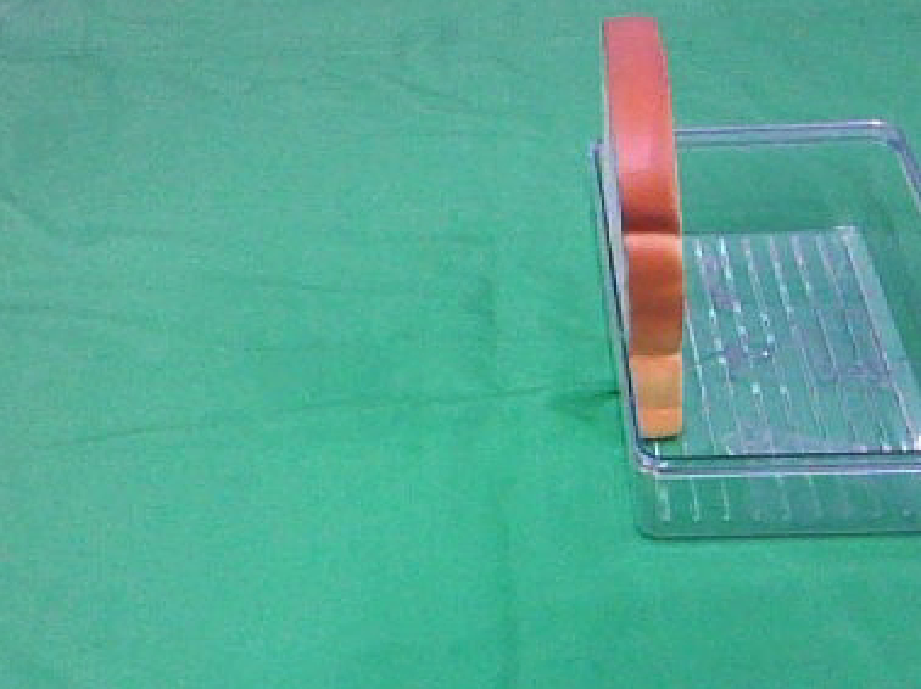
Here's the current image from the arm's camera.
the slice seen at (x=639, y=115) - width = 1.9 cm.
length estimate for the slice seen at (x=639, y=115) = 15.2 cm.
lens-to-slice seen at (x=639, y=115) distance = 39.8 cm.
